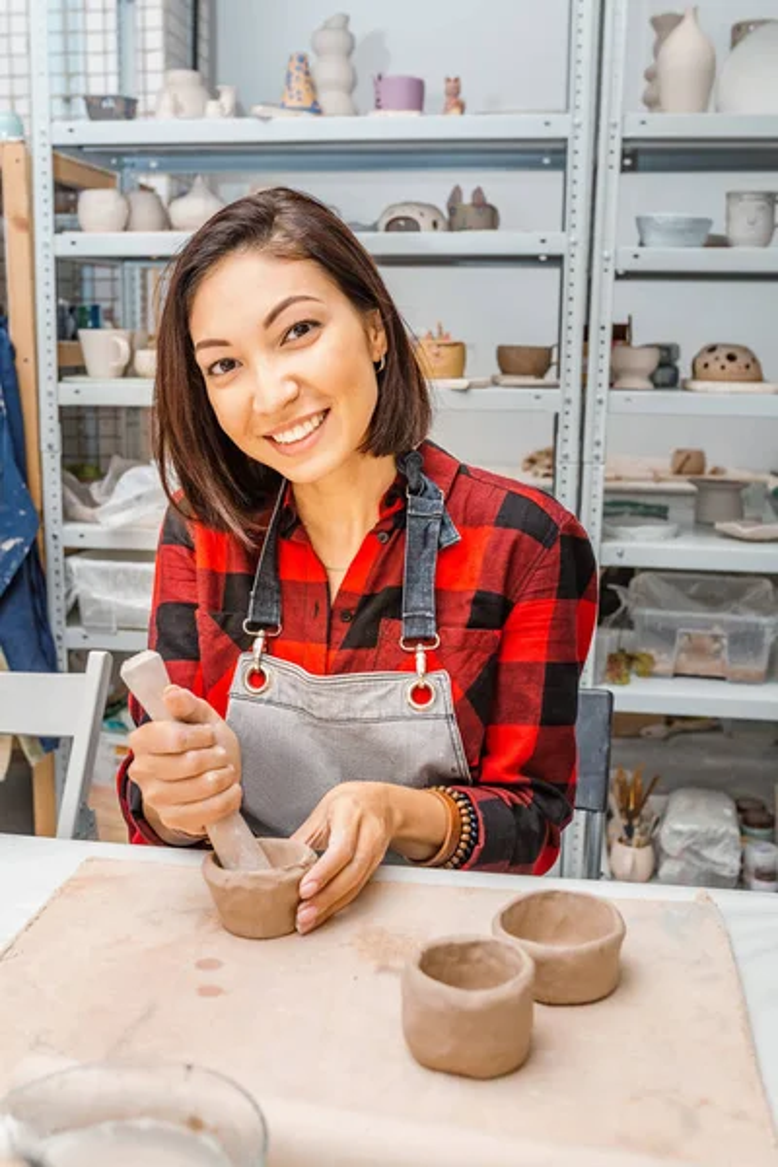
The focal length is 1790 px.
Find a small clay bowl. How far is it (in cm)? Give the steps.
Position in the image: (469, 1006)
Edge pixels: (461, 936), (475, 1076)
Size in the image = sqrt((475 - 461)^2 + (1076 - 936)^2) = 141 px
True size: about 10.3 cm
Depth = focal length * true size / size in the image = 1790 * 10.3 / 141 = 130.8 cm
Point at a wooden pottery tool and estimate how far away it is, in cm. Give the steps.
Position in the image: (156, 708)
Edge pixels: (135, 656), (251, 870)
Size in the image = sqrt((251 - 135)^2 + (870 - 656)^2) = 243 px
True size: about 19.8 cm
Depth = focal length * true size / size in the image = 1790 * 19.8 / 243 = 145.9 cm
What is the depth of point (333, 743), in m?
1.625
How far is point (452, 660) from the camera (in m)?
1.626
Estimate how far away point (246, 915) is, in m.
1.419
